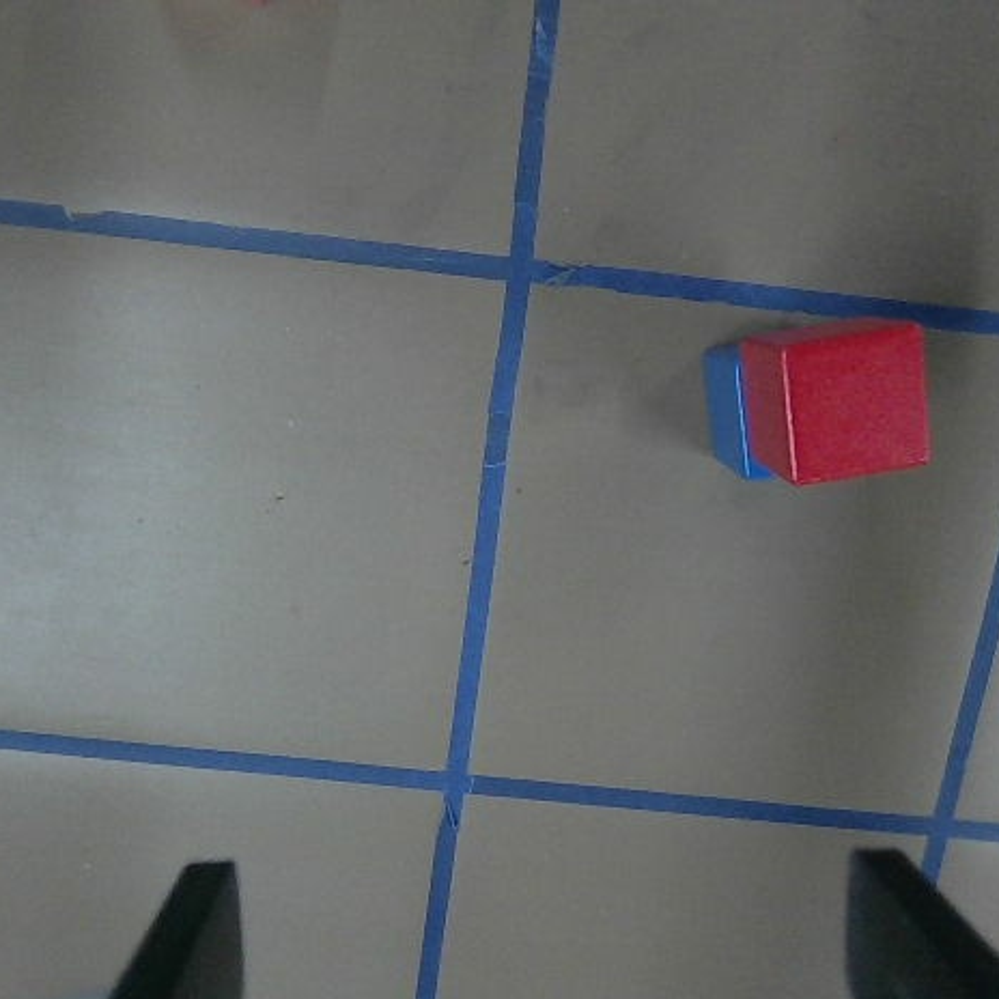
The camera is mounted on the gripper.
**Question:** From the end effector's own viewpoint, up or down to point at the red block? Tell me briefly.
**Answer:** Up in the wrist-cam view.

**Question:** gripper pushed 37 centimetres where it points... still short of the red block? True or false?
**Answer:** False

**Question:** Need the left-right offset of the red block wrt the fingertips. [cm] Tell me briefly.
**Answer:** 11.4 centimetres right, roughly.

